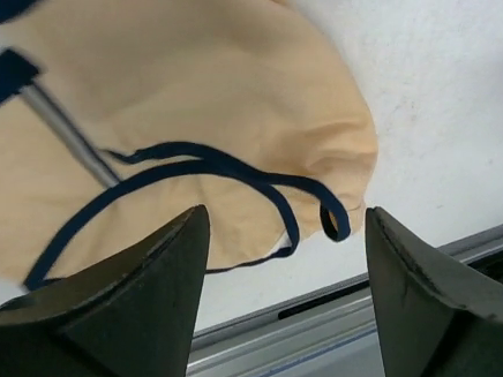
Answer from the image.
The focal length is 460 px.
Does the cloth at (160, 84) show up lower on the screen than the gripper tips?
no
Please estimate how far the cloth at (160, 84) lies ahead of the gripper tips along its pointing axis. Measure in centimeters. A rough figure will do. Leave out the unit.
8
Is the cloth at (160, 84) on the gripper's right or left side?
left
